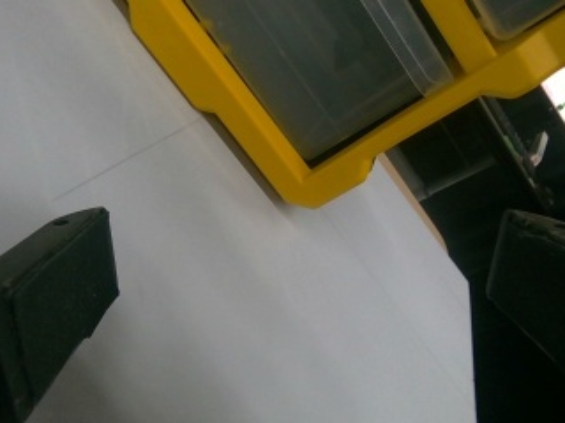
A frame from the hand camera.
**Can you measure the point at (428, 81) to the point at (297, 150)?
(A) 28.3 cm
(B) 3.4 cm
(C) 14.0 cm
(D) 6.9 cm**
D

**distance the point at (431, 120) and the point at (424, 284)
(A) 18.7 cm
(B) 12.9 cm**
A

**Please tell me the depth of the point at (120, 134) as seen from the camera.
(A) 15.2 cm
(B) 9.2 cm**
A

